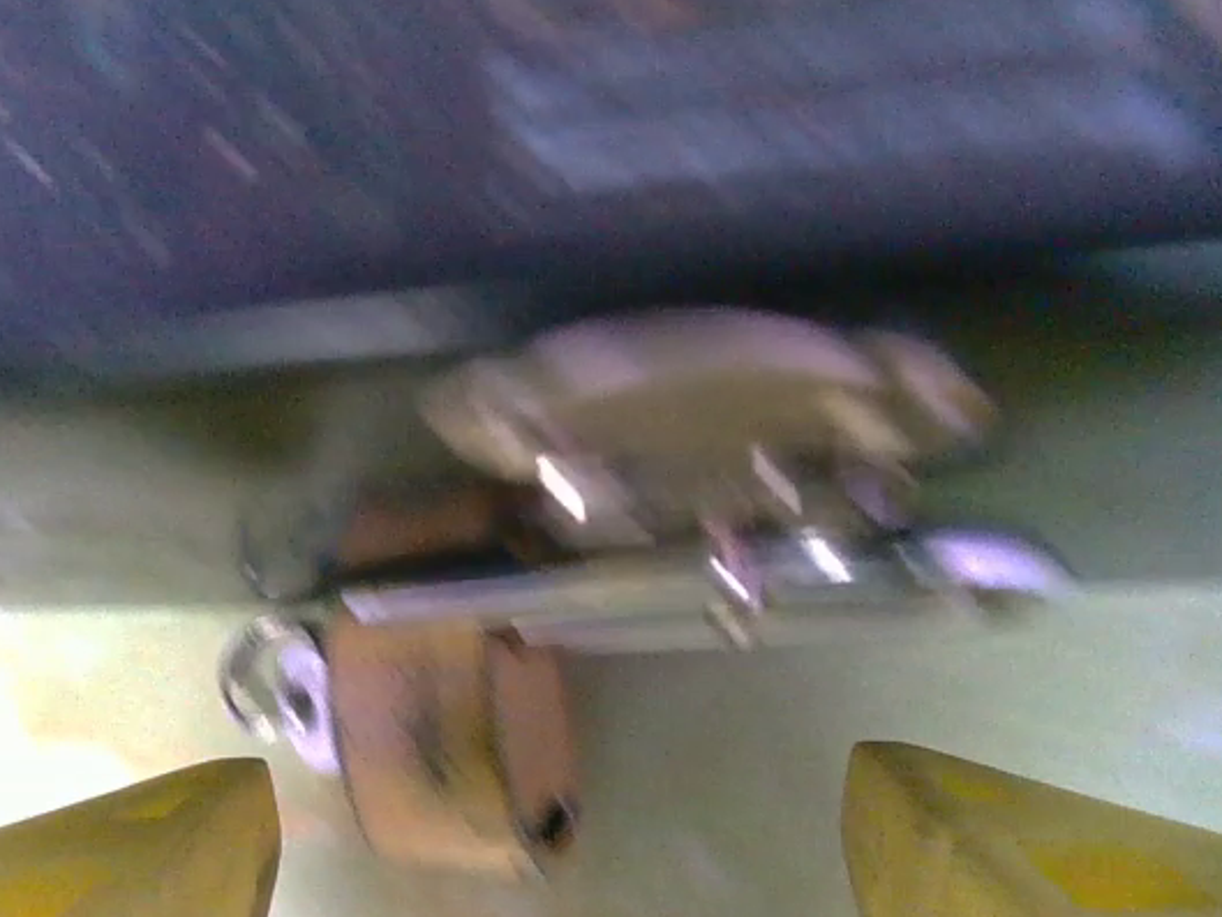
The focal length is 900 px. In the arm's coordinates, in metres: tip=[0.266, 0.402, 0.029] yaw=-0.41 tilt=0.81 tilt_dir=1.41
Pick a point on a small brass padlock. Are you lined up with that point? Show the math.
Small brass padlock: pixel (444, 742)
Where the gripper would land if lowered straight down: (569, 793)
Error right in the image ≈ -0.010 m
Error up in the image ≈ 0.005 m
Image right, in the arm's axes = (cos(yaw), sin(yaw)) = (cos(-0.41), sin(-0.41)) = (0.917, -0.399)
Image up, in the arm's axes = (-sin(yaw), cos(yaw)) = (0.399, 0.917)
Move = error right × image right + error up × image up = -0.010 × (0.917, -0.399) + 0.005 × (0.399, 0.917) = (-0.007, 0.009) m
New position = tip + move = (0.266, 0.402) + (-0.007, 0.009) = (0.259, 0.411) m
Length of the move = √((-0.007)² + 0.009²) = 0.011 m
Lined up (within 0.02 m)? 0.011 < 0.02, so yes
